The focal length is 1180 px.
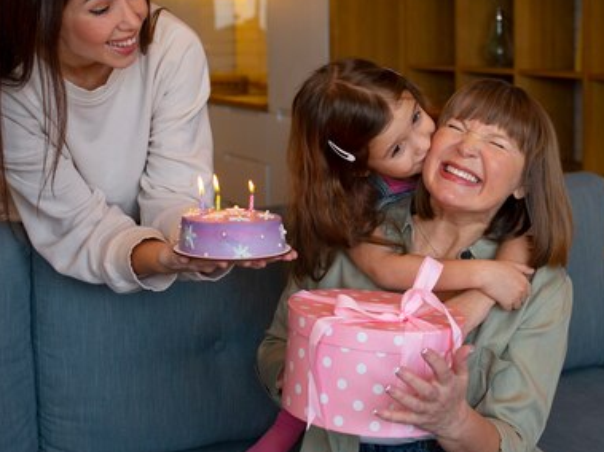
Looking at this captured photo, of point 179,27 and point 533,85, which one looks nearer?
point 179,27

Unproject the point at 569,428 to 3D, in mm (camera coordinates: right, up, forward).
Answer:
(509, -386, 2241)

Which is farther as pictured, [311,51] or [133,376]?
[311,51]

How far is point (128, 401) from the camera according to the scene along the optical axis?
82.3 inches

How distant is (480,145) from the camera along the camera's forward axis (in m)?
1.71

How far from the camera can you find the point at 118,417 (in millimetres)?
2088

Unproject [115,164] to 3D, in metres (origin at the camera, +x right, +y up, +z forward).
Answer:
(-0.32, 0.10, 2.03)

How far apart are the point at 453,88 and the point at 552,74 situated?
83 cm

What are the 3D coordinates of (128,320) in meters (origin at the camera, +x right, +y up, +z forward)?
(-0.30, -0.16, 2.08)

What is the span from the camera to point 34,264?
2049 mm

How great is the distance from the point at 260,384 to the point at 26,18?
78 cm

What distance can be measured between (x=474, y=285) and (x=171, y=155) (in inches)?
24.0

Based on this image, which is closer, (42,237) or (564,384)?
(42,237)

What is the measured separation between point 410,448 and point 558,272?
0.36m

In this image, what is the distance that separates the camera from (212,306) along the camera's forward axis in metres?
2.15

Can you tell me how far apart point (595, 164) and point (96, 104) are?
2.33m

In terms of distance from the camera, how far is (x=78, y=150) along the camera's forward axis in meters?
1.99

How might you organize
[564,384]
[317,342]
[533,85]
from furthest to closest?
[533,85], [564,384], [317,342]

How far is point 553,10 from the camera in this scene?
4.22m

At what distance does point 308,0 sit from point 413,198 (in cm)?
345

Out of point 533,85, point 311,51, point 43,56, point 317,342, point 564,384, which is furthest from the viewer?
point 311,51

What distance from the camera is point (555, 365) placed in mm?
1752

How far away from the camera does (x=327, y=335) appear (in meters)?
1.49
